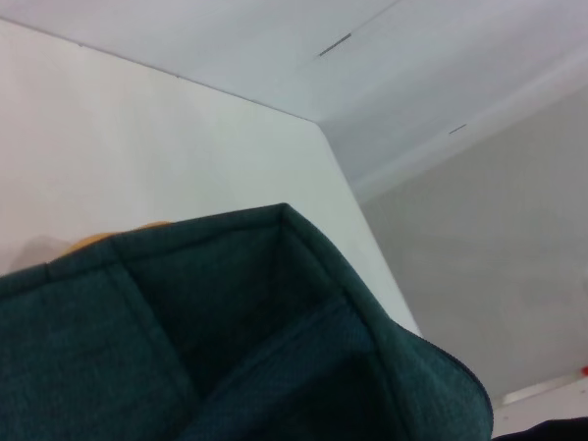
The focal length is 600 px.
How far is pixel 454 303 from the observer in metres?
1.741

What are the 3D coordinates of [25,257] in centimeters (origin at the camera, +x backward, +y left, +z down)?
(-35.1, 15.8, 2.2)

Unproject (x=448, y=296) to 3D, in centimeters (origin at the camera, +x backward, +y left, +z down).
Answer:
(-174.4, -44.5, 21.9)

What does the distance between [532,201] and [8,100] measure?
4.972 ft

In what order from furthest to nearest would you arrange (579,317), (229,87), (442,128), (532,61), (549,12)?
(579,317)
(442,128)
(532,61)
(549,12)
(229,87)

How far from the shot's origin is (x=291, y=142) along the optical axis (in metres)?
0.821

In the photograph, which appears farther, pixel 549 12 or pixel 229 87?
pixel 549 12

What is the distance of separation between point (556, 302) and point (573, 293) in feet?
0.166

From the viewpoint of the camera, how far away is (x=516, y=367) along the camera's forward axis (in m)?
1.708

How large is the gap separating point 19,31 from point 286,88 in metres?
0.380

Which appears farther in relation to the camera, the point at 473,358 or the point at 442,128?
the point at 473,358

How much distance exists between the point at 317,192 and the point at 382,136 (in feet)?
1.352

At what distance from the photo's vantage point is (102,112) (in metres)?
0.482

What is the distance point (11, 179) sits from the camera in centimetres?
36.9

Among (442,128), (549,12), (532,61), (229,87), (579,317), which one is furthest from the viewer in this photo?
(579,317)

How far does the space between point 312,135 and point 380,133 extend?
284mm

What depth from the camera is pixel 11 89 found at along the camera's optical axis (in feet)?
1.332

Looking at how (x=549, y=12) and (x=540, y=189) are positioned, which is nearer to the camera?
(x=549, y=12)

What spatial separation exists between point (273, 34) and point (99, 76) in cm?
19.7

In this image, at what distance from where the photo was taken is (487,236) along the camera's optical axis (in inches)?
66.86

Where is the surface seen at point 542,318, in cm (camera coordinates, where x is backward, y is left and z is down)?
(-167.5, -68.3, 27.1)

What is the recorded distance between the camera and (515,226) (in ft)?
5.499

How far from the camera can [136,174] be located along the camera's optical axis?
48.4cm
